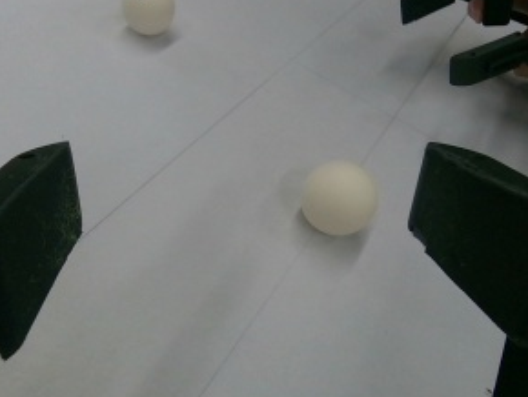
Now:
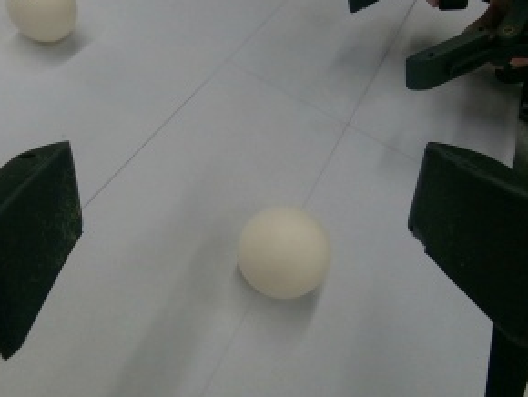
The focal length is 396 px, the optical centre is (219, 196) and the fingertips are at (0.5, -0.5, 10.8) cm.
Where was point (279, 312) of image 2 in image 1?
[332, 248]
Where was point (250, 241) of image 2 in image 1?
[312, 187]
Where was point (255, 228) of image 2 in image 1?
[317, 177]
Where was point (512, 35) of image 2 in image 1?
out of view
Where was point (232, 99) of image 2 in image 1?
[295, 90]
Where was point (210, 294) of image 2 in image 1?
[273, 233]
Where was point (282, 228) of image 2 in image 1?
[340, 178]
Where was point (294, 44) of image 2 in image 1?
[349, 51]
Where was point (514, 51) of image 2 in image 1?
out of view
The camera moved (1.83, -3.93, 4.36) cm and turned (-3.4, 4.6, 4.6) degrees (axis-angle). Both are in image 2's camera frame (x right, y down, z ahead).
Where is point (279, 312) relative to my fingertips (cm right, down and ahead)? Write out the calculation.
In image 1: (332, 248)
Lens distortion: small
Without the rotation = (332, 248) rotated by (3.4, -4.6, -4.6) degrees = (301, 216)
Shift in y = 216 - 312 = -96 px
Pixels from centre = 216 - 196 = 20 px
Depth = (focal length * move down - pixels from centre * move ahead) / shift = (396 * (-3.93) - 20 * 4.36) / (-96) = (-1556.28 - 87.2) / (-96) = -1643.48 / (-96) = 17.1 cm
Right of the camera = (x - centre x) * depth / focal length = (279 - 219) * 17.1 / 396 = 2.6 cm
Down from the camera = (y - centre y) * depth / focal length = (312 - 196) * 17.1 / 396 = 5.0 cm
Offset = (right, down, depth) - fingertips = (2.6, 5.0, 17.1) - (0.5, -0.5, 10.8) = (2.1, 5.5, 6.3) cm
Would closing now pinch that exact spot? no
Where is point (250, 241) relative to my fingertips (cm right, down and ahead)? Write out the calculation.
In image 1: (312, 187)
Lens distortion: small
Without the rotation = (312, 187) rotated by (3.4, -4.6, -4.6) degrees = (277, 158)
Shift in y = 158 - 241 = -83 px
Pixels from centre = 158 - 196 = -38 px
Depth = (focal length * move down - pixels from centre * move ahead) / shift = (396 * (-3.93) - (-38) * 4.36) / (-83) = (-1556.28 - (-165.68)) / (-83) = -1390.6 / (-83) = 16.8 cm
Right of the camera = (x - centre x) * depth / focal length = (250 - 219) * 16.8 / 396 = 1.3 cm
Down from the camera = (y - centre y) * depth / focal length = (241 - 196) * 16.8 / 396 = 1.9 cm
Offset = (right, down, depth) - fingertips = (1.3, 1.9, 16.8) - (0.5, -0.5, 10.8) = (0.8, 2.4, 6.0) cm
Would closing now pinch that exact spot? no
